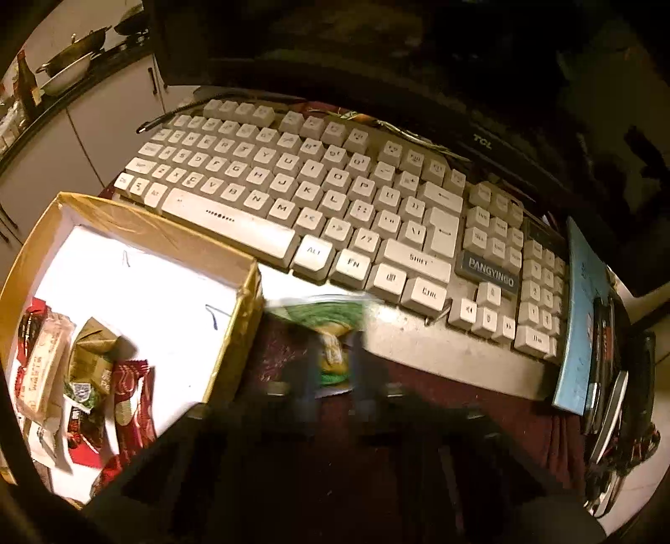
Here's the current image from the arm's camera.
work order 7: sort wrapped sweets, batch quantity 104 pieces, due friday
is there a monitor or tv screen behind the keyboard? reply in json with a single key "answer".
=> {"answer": "yes"}
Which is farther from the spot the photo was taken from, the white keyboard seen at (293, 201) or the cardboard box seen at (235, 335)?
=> the white keyboard
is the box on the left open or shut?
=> the box is open at the top.
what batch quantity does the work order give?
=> the work order gives a batch quantity of 104 pieces.
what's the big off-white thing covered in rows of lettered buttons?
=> a computer keyboard
